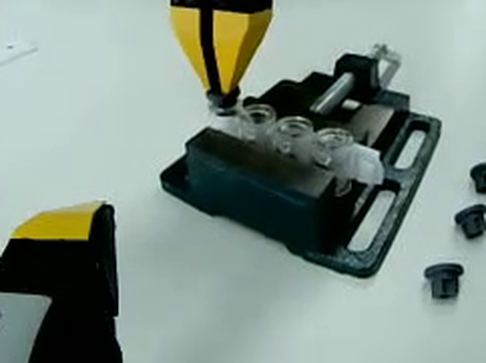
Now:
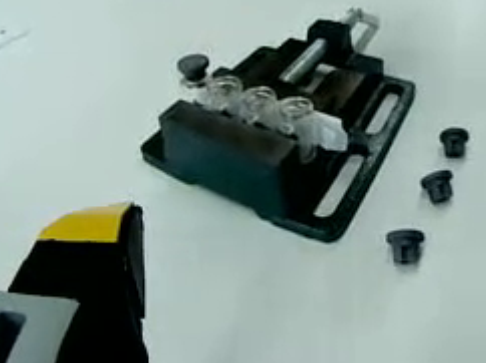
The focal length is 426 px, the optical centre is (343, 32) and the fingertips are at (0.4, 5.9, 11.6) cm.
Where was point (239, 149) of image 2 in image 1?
[271, 180]
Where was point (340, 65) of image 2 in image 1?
[365, 100]
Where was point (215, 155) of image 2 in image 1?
[244, 185]
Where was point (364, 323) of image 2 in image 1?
[403, 357]
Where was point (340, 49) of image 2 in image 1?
[366, 84]
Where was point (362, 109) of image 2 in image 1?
[390, 144]
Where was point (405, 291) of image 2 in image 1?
[445, 325]
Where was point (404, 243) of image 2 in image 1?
[444, 277]
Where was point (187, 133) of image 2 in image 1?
[214, 162]
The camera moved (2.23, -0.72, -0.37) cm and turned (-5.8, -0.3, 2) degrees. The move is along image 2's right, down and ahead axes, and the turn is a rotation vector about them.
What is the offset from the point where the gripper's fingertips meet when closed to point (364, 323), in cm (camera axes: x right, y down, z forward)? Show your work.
In image 1: (403, 357)
Lens distortion: too large to triangulate
Depth ~ 15.8 cm
Right of the camera ~ 0.9 cm
Down from the camera ~ 13.1 cm
From the fingertips = (right, down, depth) - fingertips = (0.9, 13.1, 15.8) - (0.4, 5.9, 11.6) = (0.5, 7.2, 4.2) cm
Between the fingers? no
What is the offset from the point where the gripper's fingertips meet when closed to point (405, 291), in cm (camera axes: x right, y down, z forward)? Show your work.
In image 1: (445, 325)
Lens distortion: too large to triangulate
Depth ~ 17.4 cm
Right of the camera ~ 3.0 cm
Down from the camera ~ 12.4 cm
From the fingertips = (right, down, depth) - fingertips = (3.0, 12.4, 17.4) - (0.4, 5.9, 11.6) = (2.6, 6.5, 5.8) cm
Between the fingers? no
